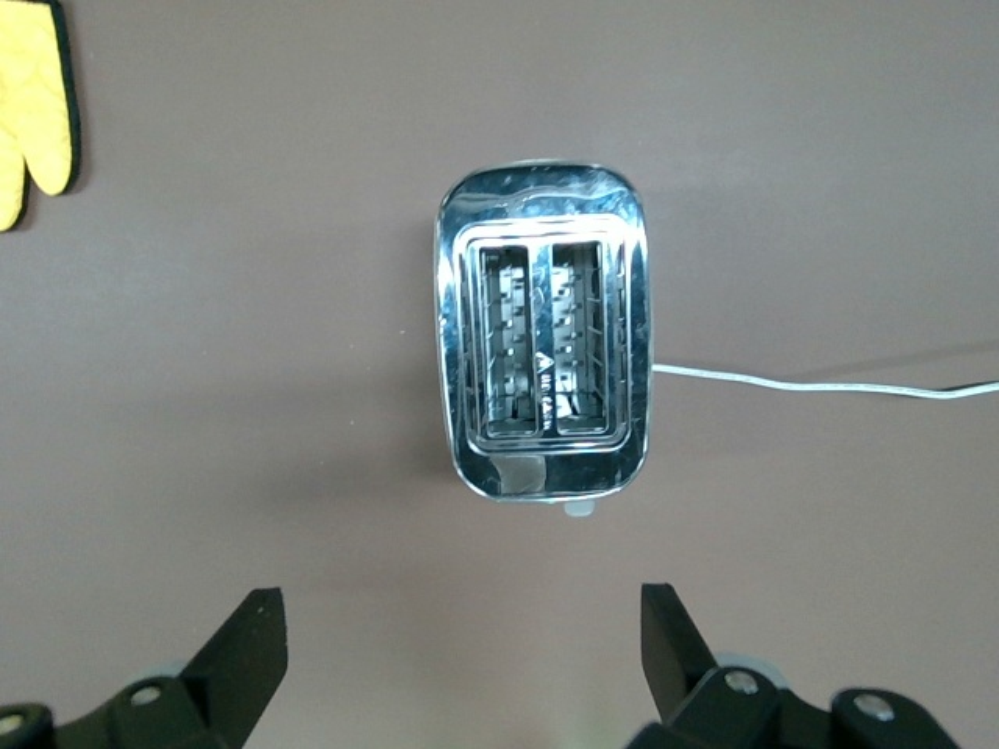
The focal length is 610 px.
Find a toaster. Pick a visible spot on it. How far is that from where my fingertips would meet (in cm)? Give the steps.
Where the fingertips would meet: pixel (463, 596), depth ≈ 16.4 cm
Toaster: pixel (547, 350), depth ≈ 43.9 cm
Ahead = object depth − fingertip depth = 43.9 − 16.4 = 27.5 cm
Right of the fingertips ≈ 4.3 cm
Down from the fingertips ≈ -7.9 cm
Distance = √(ahead² + right² + down²) = √(27.5² + 4.3² + (-7.9)²) = 28.9 cm
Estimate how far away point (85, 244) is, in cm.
62.1
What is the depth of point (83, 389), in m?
0.642
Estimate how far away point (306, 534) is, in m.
0.660
